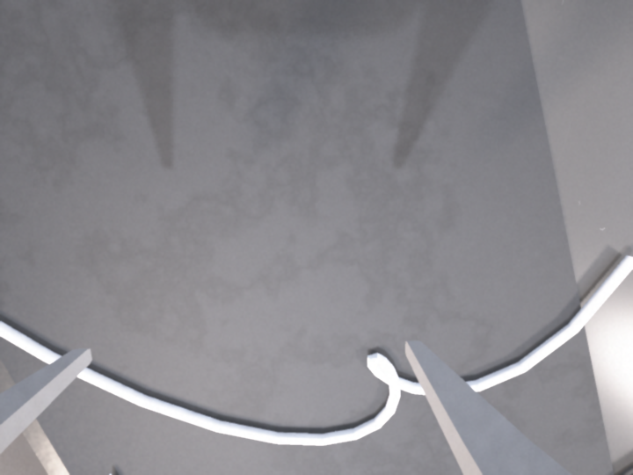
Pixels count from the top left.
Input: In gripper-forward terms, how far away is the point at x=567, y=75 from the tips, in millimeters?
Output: 76 mm along the approach axis.
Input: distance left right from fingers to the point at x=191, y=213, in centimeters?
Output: 4.0 cm to the left to line up with the point at x=191, y=213.
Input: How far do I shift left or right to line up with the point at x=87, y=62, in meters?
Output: Around 0.084 m to the left.
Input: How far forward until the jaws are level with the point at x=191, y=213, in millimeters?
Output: 76 mm.
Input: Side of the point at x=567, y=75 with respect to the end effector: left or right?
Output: I'd say right.
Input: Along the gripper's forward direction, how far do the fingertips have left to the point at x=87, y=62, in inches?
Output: Still 3.1 in.
